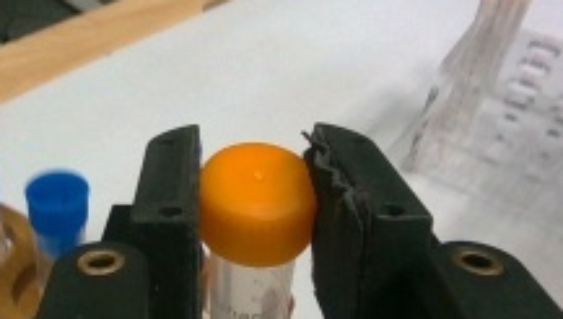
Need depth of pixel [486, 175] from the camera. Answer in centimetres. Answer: 33.1 centimetres.
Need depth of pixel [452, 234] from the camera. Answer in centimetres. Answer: 31.7 centimetres.
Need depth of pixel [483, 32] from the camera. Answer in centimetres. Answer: 29.2 centimetres.
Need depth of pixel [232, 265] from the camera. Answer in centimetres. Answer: 9.2 centimetres.
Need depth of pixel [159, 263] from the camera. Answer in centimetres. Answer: 7.6 centimetres.
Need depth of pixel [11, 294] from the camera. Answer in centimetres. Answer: 15.6 centimetres.
